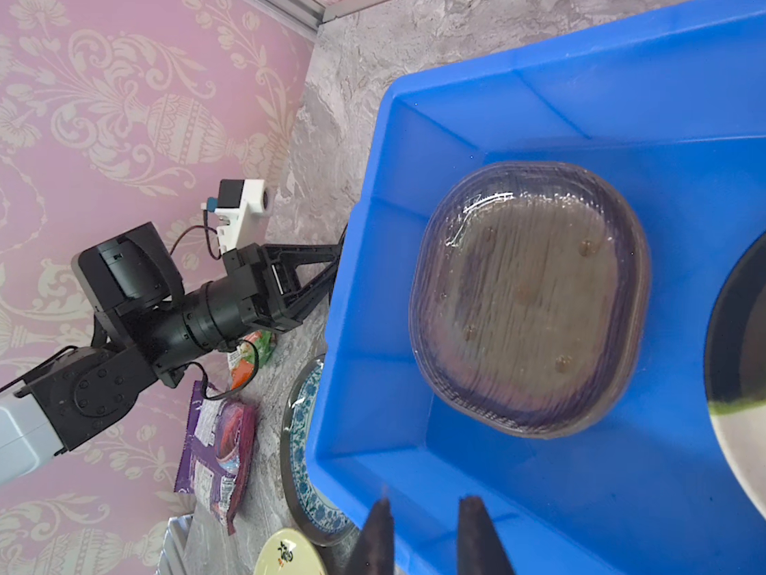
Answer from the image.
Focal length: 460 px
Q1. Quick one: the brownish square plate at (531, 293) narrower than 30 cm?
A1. Yep.

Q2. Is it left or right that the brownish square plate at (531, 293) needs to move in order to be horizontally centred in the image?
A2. Left.

